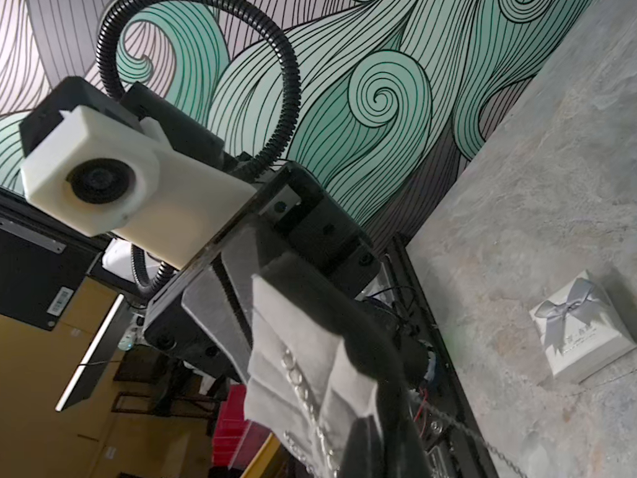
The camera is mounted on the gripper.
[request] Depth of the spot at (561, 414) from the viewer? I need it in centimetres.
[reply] 38.2 centimetres
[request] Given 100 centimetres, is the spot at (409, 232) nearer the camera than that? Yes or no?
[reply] yes
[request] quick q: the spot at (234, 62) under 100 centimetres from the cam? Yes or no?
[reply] yes
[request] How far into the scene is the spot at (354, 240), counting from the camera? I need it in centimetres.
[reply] 22.2 centimetres
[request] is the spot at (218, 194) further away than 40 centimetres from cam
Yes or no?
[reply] no
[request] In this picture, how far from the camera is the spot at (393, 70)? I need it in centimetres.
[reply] 70.4 centimetres
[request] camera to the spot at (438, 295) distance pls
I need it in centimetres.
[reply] 62.6 centimetres
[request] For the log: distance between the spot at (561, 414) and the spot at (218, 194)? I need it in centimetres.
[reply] 37.4 centimetres
